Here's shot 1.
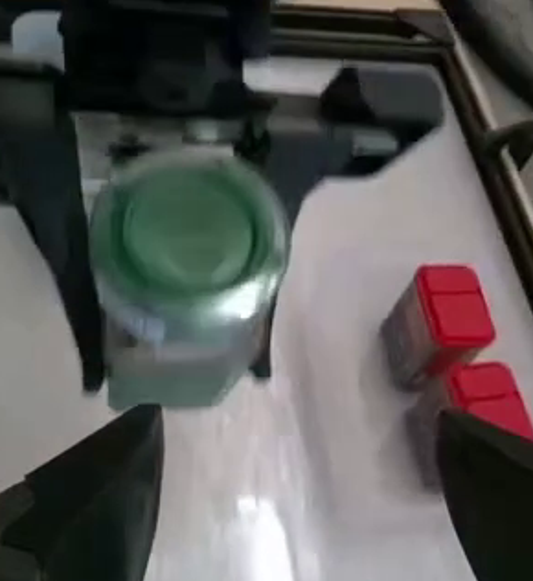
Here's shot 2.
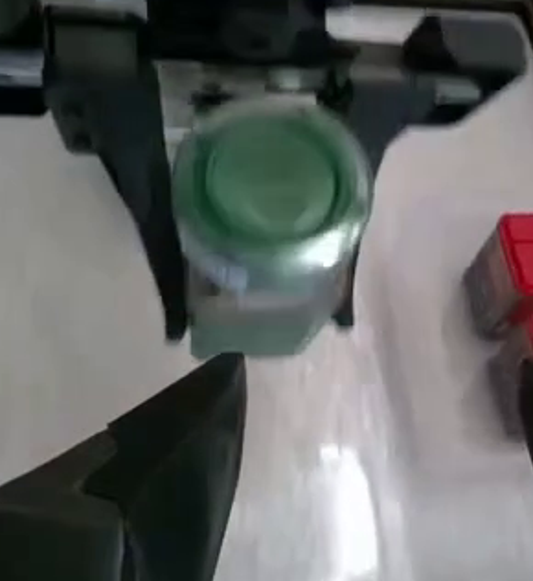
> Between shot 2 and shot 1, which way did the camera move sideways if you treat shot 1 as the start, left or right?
left
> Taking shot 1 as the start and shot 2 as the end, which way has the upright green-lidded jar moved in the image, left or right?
right
